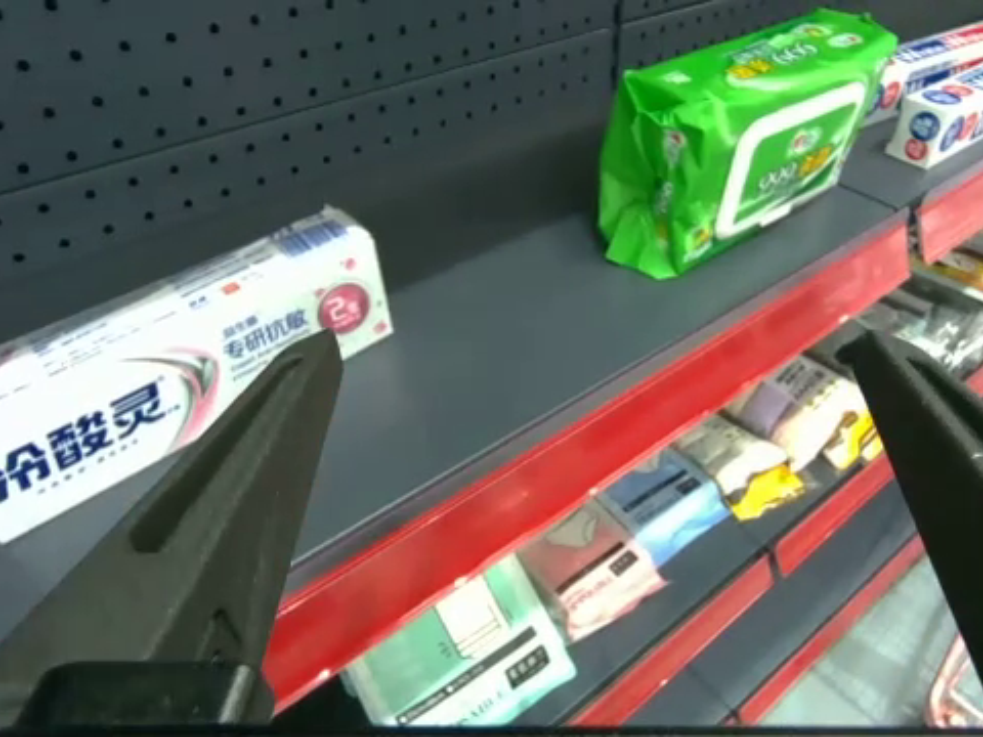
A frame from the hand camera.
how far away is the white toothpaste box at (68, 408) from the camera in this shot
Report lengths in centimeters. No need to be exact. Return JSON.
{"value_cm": 27}
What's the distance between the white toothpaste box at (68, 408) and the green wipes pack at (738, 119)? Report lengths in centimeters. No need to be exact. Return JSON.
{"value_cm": 33}
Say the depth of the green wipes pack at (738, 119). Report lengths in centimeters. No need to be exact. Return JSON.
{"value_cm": 34}
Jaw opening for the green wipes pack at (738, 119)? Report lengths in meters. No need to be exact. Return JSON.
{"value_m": 0.11}
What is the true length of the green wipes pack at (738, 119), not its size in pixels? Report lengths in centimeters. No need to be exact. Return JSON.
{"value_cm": 18}
